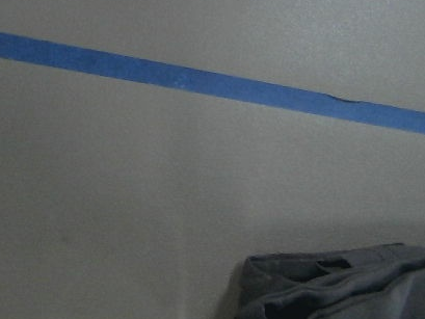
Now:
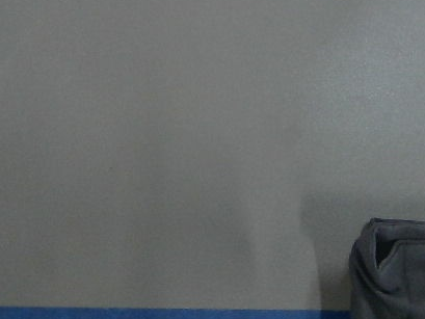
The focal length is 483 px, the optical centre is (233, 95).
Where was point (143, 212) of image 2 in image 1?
out of view
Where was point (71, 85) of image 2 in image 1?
out of view
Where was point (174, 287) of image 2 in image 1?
[18, 15]
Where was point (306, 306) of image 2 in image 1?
[166, 59]
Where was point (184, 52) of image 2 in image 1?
out of view
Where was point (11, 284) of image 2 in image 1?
out of view
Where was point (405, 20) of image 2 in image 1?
out of view
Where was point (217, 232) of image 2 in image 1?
out of view
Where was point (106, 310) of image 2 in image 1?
out of view
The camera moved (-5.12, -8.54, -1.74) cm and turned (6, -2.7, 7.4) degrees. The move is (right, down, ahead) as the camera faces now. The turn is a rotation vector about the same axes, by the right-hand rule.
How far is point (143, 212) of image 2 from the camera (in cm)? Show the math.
In image 1: out of view, so can't triangulate
Estimated depth ≈ 22.4 cm
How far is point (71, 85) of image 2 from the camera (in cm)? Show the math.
In image 1: out of view, so can't triangulate
Estimated depth ≈ 24.3 cm
